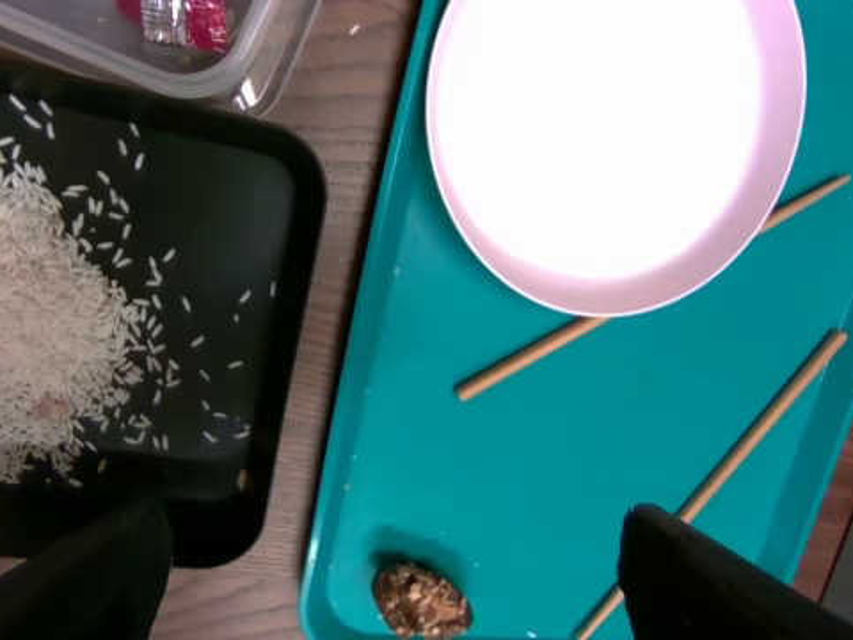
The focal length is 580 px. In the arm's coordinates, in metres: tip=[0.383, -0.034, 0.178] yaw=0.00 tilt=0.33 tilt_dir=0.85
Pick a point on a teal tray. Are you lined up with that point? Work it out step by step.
Teal tray: pixel (574, 443)
Where the gripper would land: (310, 311)
Gap right in the image ≈ 0.143 m
Gap up in the image ≈ -0.079 m
Image right, in the arm's axes = (cos(yaw), sin(yaw)) = (cos(0.00), sin(0.00)) = (1.000, 0.000)
Image up, in the arm's axes = (-sin(yaw), cos(yaw)) = (0.000, 1.000)
Move = gap right * image right + gap up * image up = 0.143 * (1.000, 0.000) + (-0.079) * (0.000, 1.000) = (0.143, -0.079) m
New position = tip + move = (0.383, -0.034) + (0.143, -0.079) = (0.526, -0.113) m
Length of the move = sqrt(0.143^2 + (-0.079)^2) = 0.163 m
Lined up (within 0.02 m)? 0.163 >= 0.02, so no
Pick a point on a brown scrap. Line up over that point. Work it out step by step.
Brown scrap: pixel (420, 601)
Where the gripper would land: (310, 311)
Gap right in the image ≈ 0.050 m
Gap up in the image ≈ -0.146 m
Image right, in the arm's axes = (cos(yaw), sin(yaw)) = (cos(0.00), sin(0.00)) = (1.000, 0.000)
Image up, in the arm's axes = (-sin(yaw), cos(yaw)) = (0.000, 1.000)
Move = gap right * image right + gap up * image up = 0.050 * (1.000, 0.000) + (-0.146) * (0.000, 1.000) = (0.050, -0.146) m
New position = tip + move = (0.383, -0.034) + (0.050, -0.146) = (0.433, -0.180) m
Length of the move = sqrt(0.050^2 + (-0.146)^2) = 0.154 m
Lined up already (within 0.02 m)? 0.154 >= 0.02, so no
